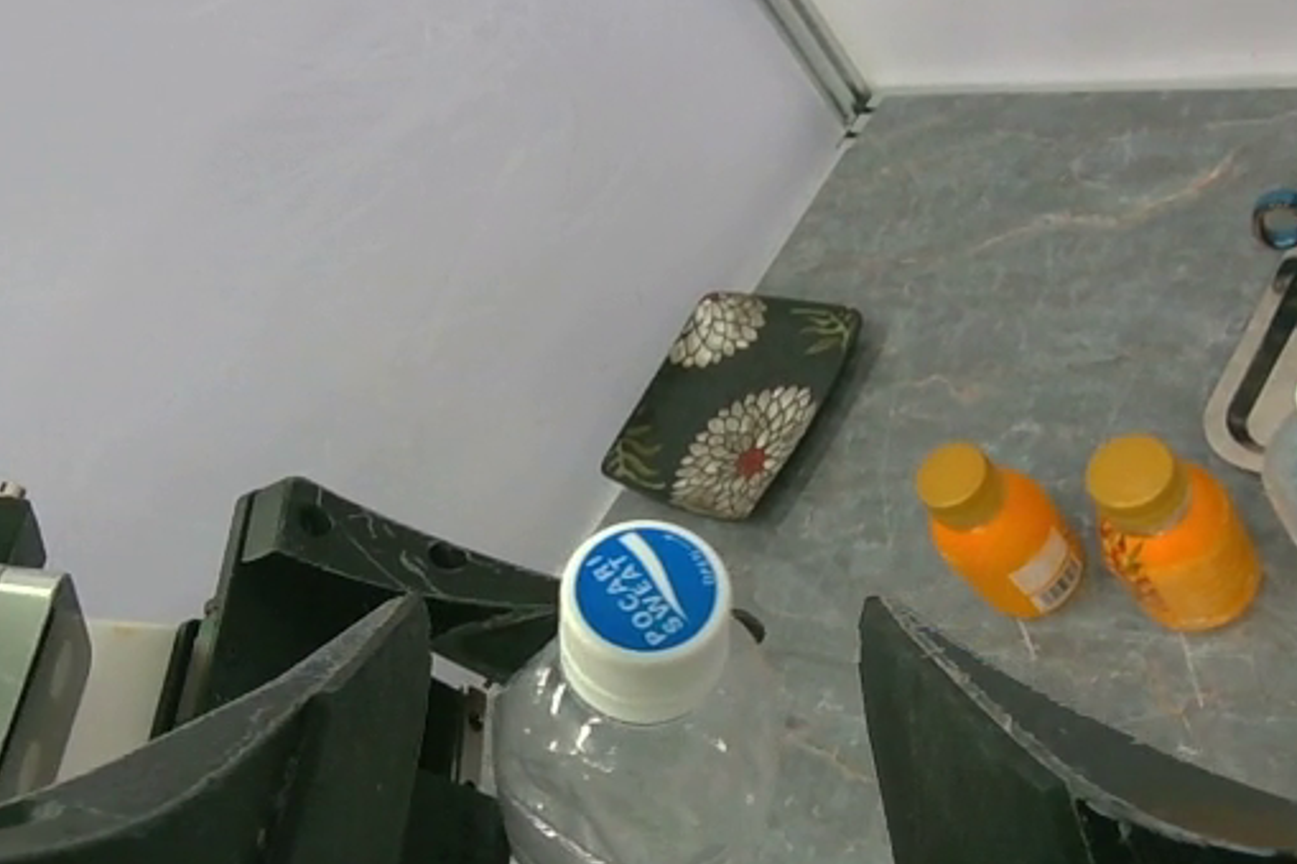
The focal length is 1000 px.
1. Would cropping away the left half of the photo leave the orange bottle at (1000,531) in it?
Yes.
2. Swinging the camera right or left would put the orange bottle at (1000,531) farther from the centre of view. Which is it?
Left.
